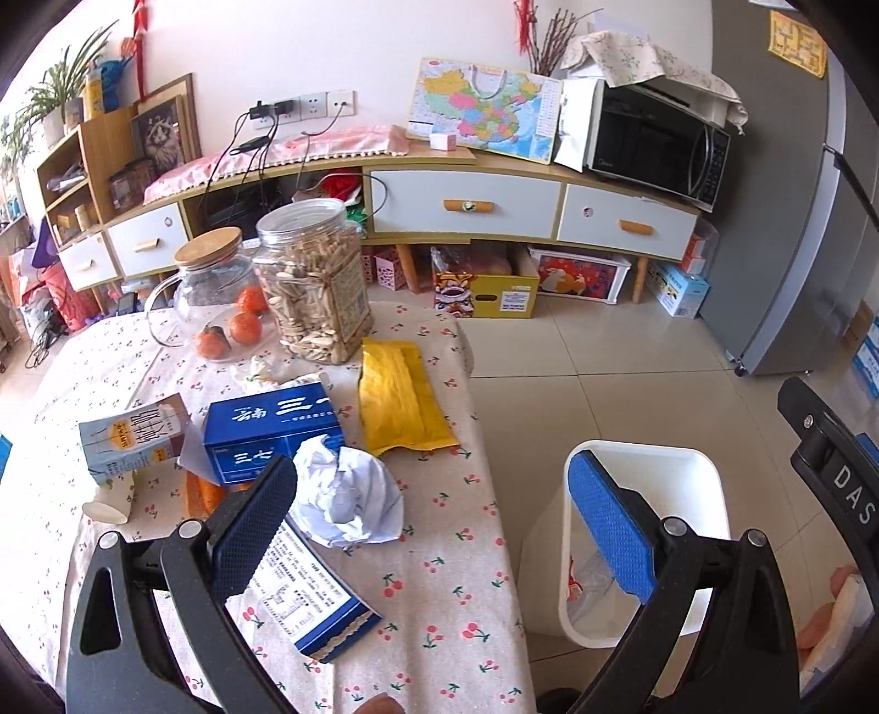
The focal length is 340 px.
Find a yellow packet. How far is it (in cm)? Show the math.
Location: (401, 401)
Endpoints: (359, 401), (432, 388)
Size in pixels = sqrt((432 - 359)**2 + (401 - 388)**2) = 74 px
Actual size ~ 6.9 cm
Depth = focal length * actual size / size in pixels = 340 * 6.9 / 74 = 31.7 cm
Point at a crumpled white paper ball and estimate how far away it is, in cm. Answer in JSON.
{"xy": [346, 500], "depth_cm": 16.9}
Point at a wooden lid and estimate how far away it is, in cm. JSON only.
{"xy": [209, 247], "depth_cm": 28.8}
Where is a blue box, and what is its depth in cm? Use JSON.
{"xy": [275, 434], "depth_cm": 22.1}
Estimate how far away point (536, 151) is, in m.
0.79
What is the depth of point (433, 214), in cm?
79.0
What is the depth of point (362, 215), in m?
0.78
